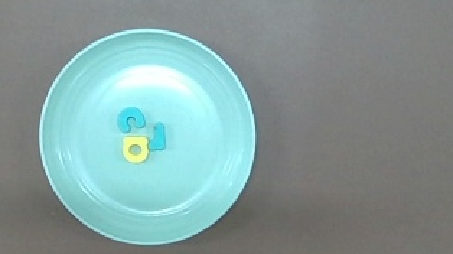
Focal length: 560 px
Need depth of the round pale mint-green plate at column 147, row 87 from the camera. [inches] 21in
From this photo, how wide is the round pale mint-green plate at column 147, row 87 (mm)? 196mm
